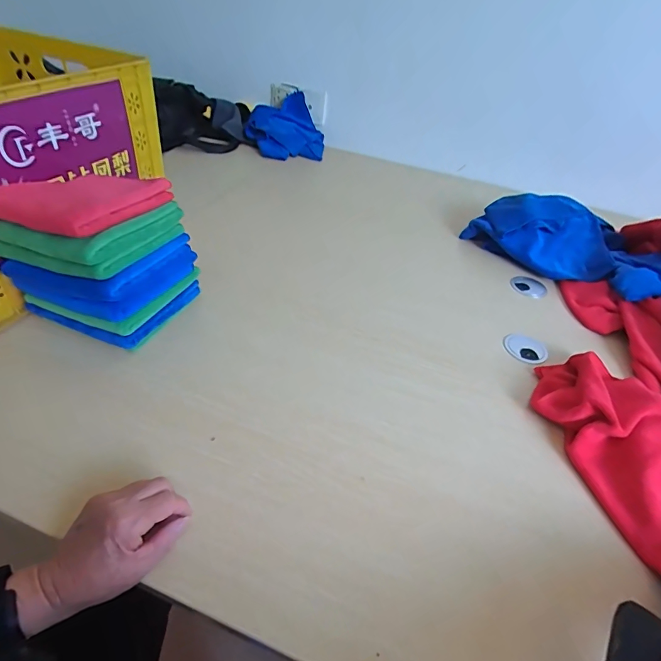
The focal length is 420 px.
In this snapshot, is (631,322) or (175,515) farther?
(631,322)

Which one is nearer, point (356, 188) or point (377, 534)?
point (377, 534)

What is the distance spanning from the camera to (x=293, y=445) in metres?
0.502

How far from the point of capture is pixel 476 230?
3.117ft

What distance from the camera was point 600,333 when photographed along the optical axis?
738 millimetres

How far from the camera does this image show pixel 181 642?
0.710m

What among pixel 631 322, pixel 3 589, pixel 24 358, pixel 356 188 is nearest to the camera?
pixel 3 589

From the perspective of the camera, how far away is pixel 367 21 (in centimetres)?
124.0

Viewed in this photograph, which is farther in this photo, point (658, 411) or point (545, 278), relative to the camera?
point (545, 278)

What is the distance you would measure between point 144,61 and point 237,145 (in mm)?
600

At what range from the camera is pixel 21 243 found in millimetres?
520

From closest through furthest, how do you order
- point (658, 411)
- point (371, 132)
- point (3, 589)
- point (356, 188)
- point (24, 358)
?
point (3, 589), point (658, 411), point (24, 358), point (356, 188), point (371, 132)

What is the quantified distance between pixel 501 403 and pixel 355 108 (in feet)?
4.147

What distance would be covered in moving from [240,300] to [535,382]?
476 millimetres

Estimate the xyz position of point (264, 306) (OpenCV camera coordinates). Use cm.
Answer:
(-10.8, -3.9, 68.5)

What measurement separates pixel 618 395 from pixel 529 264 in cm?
37.6

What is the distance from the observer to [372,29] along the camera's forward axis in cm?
126.8

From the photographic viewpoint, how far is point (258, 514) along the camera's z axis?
437 mm

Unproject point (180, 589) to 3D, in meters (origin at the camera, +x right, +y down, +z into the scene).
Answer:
(-0.136, 0.234, 0.380)

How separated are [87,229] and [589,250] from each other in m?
0.922

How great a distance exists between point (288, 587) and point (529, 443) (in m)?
0.339

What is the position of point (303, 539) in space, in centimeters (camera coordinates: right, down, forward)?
(-2.7, 21.2, 42.4)

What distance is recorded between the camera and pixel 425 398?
58.1 centimetres
